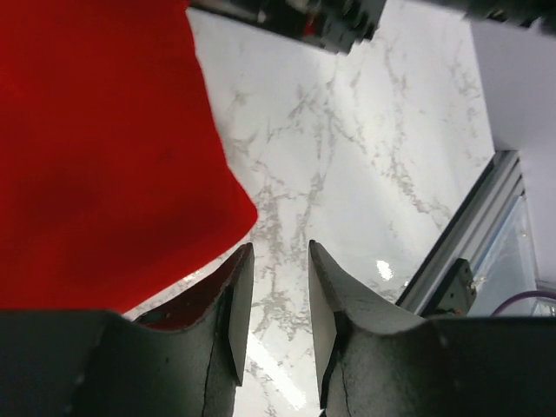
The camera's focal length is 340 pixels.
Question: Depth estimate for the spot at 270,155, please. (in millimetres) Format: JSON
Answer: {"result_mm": 222}

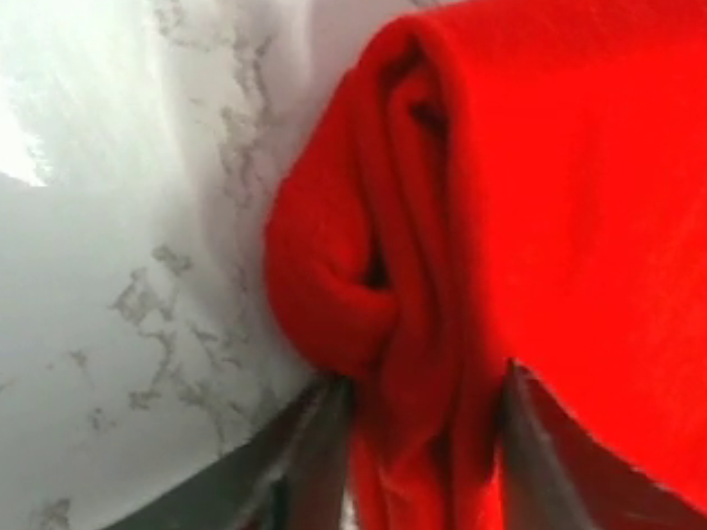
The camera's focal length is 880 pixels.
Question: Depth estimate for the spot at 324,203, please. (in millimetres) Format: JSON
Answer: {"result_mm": 128}

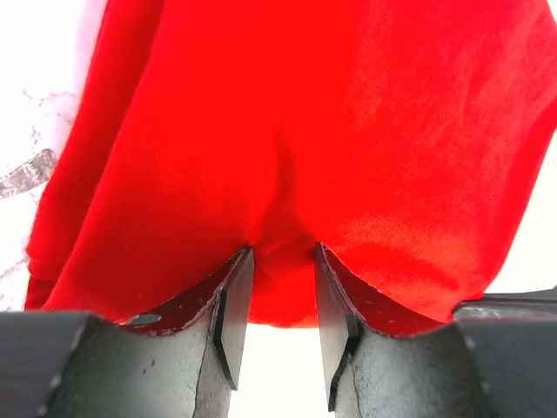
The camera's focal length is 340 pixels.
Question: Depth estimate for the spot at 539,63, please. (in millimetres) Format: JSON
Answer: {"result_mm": 168}

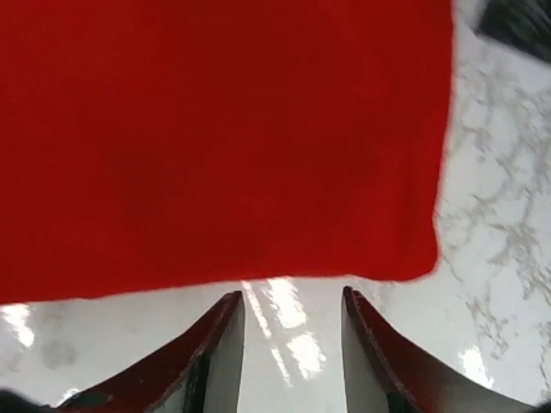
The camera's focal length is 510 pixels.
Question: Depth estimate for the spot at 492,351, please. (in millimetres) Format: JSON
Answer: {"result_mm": 273}

